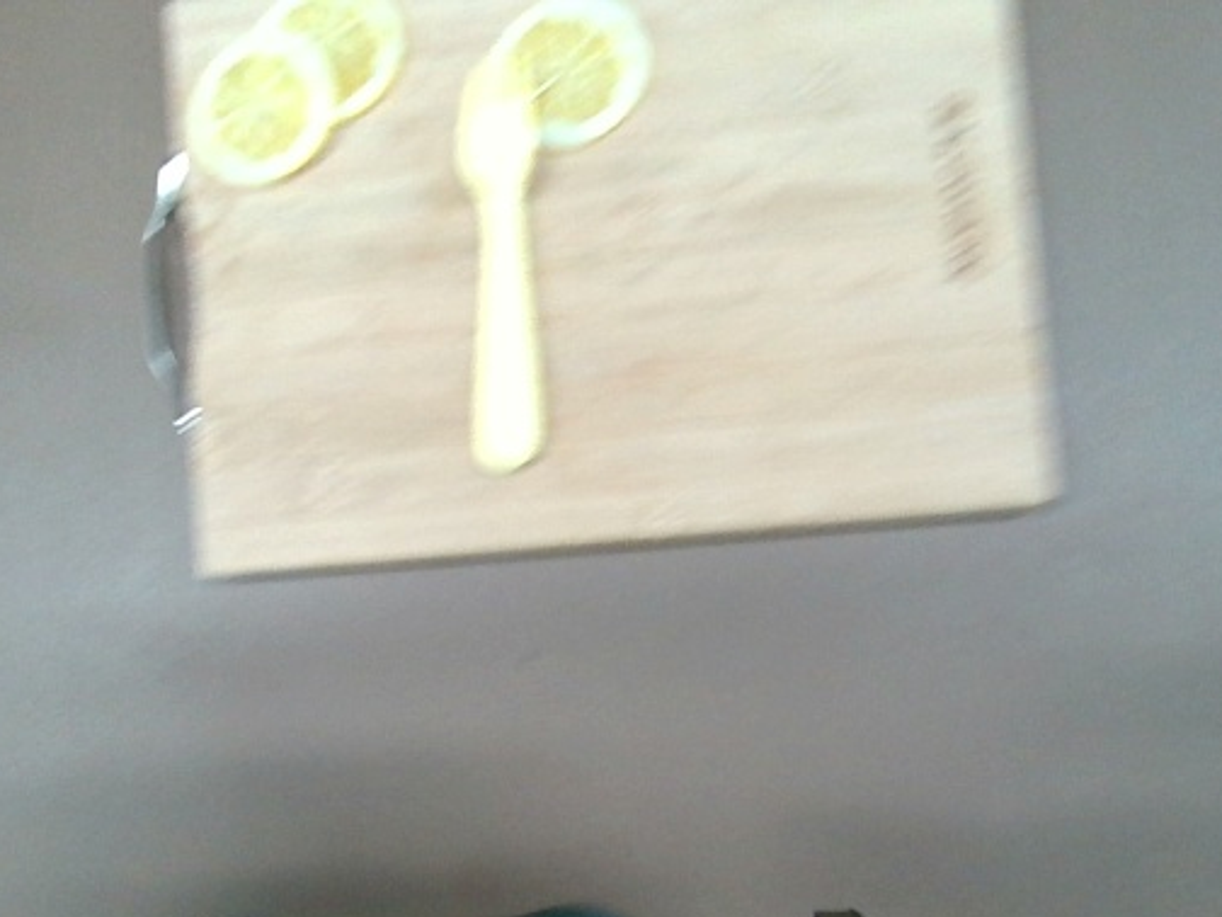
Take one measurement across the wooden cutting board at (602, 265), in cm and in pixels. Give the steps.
Physical size ≈ 32.7 cm
Endpoints: (192, 298), (1033, 232)
Size in the image = √((1033 - 192)² + (298 - 232)²) = 844 px
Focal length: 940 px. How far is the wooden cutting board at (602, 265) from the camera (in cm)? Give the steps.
Distance = focal length × physical size / size in the image = 940 × 32.7 / 844 = 36.4 cm
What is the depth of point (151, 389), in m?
0.395
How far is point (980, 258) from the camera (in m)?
0.341
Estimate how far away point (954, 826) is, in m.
0.352
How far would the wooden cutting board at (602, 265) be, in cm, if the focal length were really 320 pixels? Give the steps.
Distance = focal length × physical size / size in the image = 320 × 32.7 / 844 = 12.4 cm
